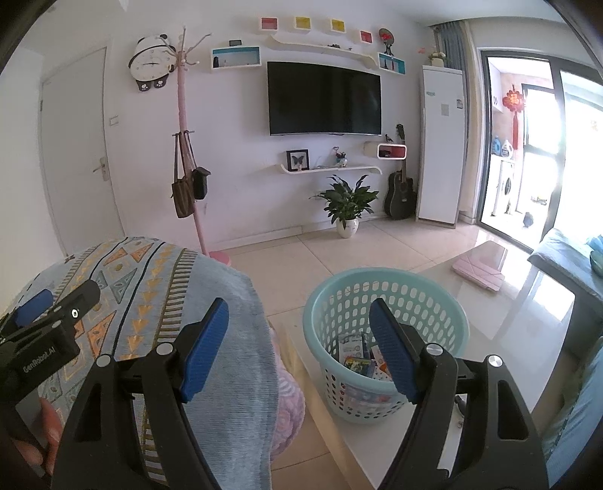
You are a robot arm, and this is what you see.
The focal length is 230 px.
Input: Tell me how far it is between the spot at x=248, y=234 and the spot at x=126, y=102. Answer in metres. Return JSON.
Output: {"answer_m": 1.558}
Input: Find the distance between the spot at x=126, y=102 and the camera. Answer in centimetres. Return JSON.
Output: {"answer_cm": 112.2}
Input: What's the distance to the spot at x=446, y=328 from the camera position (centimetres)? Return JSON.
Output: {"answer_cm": 32.3}
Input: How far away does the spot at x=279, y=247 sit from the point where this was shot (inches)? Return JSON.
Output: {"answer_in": 75.4}
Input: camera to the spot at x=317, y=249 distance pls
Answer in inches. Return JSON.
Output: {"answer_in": 73.2}
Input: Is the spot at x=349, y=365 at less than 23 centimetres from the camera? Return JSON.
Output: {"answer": false}
